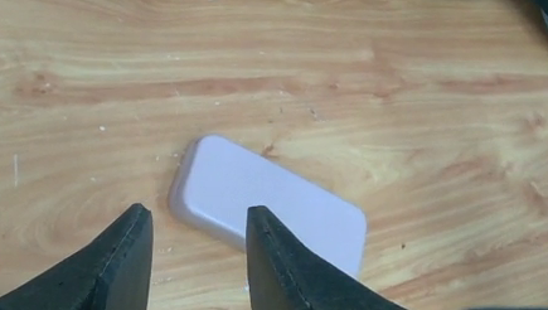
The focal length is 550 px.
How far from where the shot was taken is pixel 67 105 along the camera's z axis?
1.264ft

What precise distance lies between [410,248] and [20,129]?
36.0 centimetres

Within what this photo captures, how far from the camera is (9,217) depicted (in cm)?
34.1

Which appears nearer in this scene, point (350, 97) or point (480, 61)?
point (350, 97)

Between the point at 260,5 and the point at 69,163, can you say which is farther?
the point at 260,5

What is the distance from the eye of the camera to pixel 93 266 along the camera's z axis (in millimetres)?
94

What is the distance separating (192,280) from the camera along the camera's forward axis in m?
0.401

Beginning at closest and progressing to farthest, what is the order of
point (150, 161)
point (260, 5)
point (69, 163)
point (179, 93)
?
point (69, 163) → point (150, 161) → point (179, 93) → point (260, 5)

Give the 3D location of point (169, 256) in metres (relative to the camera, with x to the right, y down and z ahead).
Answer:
(-0.078, 0.075, 0.396)

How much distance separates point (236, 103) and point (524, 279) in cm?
36.4

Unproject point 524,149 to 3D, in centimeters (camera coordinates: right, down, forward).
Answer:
(28.6, -0.7, 67.2)

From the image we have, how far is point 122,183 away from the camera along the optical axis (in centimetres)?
39.2

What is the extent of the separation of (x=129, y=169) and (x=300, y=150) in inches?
6.37

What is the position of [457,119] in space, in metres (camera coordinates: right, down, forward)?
(0.197, -0.040, 0.624)

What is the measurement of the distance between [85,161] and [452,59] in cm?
44.7

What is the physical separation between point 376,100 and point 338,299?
0.491 metres

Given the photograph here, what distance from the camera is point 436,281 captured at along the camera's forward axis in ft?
1.753

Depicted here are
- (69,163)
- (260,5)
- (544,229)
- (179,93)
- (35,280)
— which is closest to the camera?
(35,280)

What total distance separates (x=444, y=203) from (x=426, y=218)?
3.2 cm

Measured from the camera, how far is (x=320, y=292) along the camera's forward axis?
0.088 meters

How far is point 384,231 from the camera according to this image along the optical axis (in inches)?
20.38

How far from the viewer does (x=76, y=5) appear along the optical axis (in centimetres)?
41.1

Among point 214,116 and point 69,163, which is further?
point 214,116
